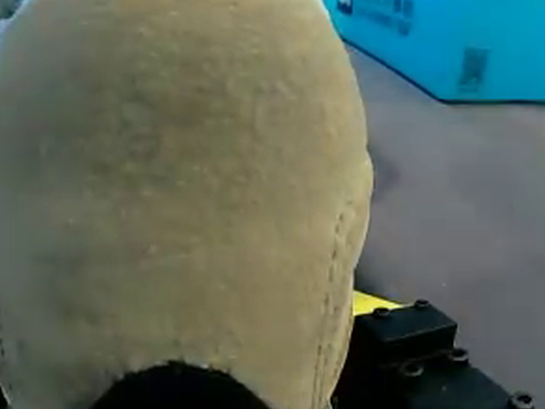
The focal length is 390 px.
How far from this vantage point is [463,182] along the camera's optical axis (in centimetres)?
25.8

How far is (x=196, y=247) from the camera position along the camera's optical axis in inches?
2.20

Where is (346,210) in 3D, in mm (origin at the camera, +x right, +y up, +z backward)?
(13, -1, -69)

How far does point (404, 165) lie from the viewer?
0.27 metres

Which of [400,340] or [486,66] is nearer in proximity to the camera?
[400,340]

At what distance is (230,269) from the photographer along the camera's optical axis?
5.8 cm

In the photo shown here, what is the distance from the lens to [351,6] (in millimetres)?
528

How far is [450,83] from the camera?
14.79 inches

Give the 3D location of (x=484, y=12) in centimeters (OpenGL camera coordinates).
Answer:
(23.6, 18.1, -33.5)

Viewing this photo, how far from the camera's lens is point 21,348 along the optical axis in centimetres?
5.5

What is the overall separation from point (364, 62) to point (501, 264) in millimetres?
360

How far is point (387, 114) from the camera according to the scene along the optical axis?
1.118 ft

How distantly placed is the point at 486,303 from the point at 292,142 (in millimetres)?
163

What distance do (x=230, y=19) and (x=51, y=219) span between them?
4.0 cm

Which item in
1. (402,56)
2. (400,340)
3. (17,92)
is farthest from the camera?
(402,56)

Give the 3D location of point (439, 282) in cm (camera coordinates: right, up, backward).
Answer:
(8.4, -4.0, -18.1)

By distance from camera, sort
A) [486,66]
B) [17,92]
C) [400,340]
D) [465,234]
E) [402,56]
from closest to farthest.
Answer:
[17,92], [400,340], [465,234], [486,66], [402,56]

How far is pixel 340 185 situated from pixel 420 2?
16.17 inches

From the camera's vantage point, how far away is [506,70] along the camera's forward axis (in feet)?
1.27

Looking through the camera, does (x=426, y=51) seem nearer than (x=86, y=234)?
No

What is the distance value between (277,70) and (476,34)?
394 mm

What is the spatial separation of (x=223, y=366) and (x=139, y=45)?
51 millimetres

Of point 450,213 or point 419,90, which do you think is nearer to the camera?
point 450,213
